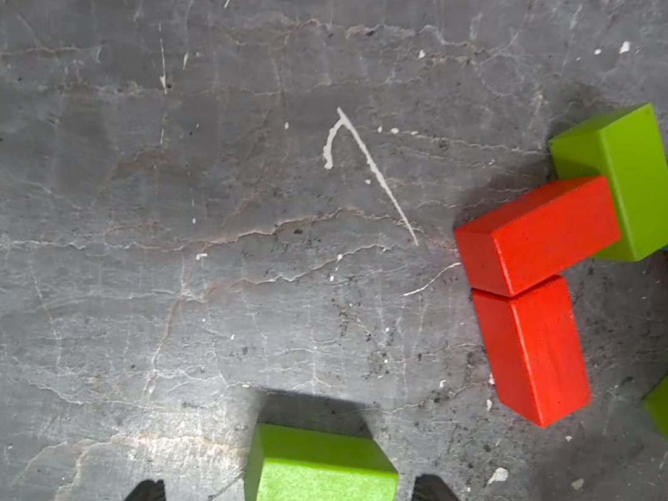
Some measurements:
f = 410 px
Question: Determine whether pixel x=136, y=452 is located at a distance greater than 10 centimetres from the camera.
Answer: yes

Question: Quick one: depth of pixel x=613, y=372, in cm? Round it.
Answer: 24 centimetres

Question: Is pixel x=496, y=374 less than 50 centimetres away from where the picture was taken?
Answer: yes

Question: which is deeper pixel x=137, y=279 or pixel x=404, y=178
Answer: pixel x=404, y=178

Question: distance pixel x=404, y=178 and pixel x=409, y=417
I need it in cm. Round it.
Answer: 11 centimetres

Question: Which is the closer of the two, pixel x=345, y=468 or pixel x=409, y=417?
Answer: pixel x=345, y=468

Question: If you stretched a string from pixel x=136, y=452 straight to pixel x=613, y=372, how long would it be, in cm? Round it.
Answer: 25 centimetres

